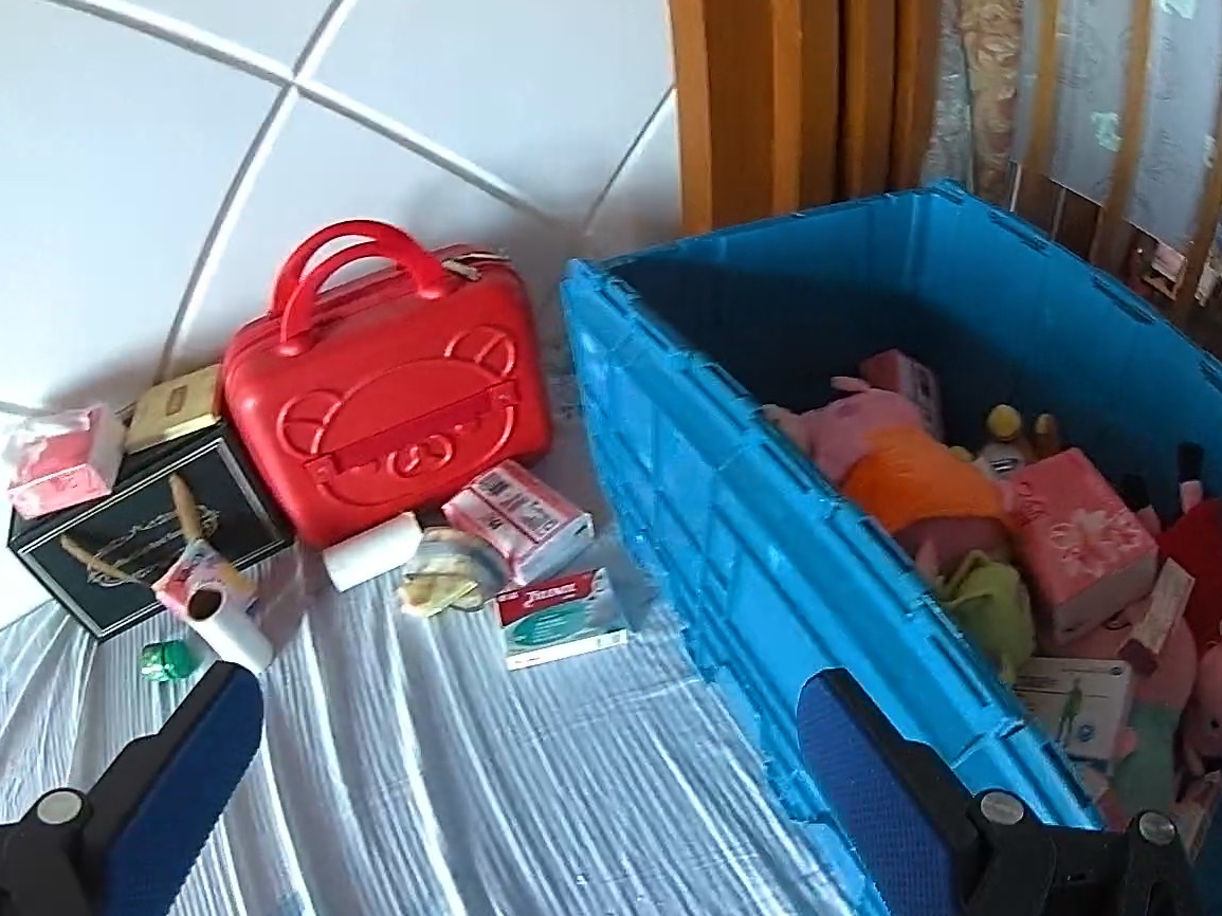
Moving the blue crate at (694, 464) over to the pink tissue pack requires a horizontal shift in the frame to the left.
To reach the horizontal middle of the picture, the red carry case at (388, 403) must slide right.
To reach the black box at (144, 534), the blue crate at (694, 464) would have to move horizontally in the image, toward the left.
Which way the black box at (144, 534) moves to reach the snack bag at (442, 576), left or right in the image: right.
